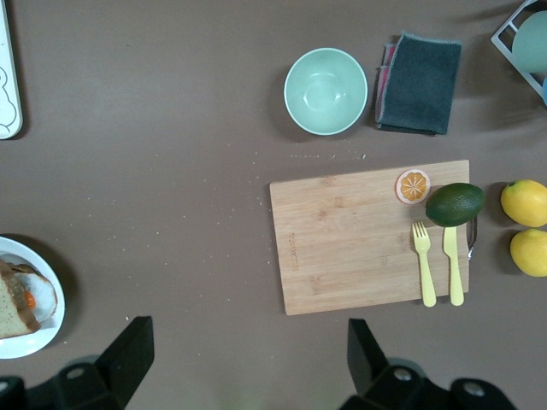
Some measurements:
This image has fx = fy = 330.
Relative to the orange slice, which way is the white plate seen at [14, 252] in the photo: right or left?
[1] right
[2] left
[2]

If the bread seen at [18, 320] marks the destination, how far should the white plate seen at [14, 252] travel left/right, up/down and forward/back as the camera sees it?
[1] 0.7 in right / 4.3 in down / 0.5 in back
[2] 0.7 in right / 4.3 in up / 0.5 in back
[1]

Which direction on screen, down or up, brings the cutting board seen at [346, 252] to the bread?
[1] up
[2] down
[2]

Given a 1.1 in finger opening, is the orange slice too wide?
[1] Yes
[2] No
[1]

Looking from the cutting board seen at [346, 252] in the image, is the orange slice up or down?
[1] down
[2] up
[2]

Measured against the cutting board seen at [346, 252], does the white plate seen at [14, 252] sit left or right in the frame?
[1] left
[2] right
[1]

